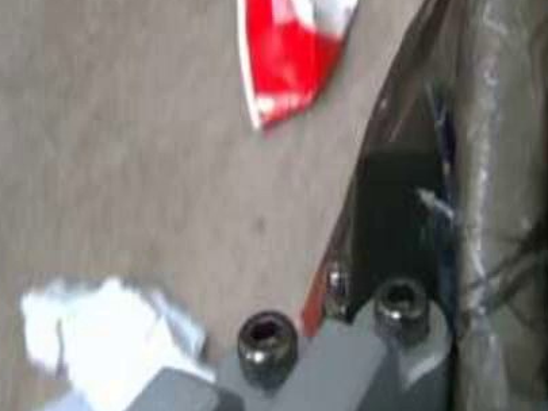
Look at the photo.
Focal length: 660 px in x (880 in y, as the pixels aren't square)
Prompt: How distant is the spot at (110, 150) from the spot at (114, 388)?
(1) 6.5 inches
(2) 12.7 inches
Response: 1

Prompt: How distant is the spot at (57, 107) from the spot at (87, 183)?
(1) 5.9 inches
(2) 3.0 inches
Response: 2

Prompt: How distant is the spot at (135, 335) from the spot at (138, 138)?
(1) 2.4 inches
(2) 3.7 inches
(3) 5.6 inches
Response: 3

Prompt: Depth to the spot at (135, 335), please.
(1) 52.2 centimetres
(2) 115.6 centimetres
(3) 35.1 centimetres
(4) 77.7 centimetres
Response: 1

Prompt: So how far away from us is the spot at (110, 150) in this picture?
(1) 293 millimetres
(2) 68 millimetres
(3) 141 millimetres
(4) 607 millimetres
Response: 4

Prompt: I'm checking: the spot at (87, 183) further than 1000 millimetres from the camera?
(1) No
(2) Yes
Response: 1

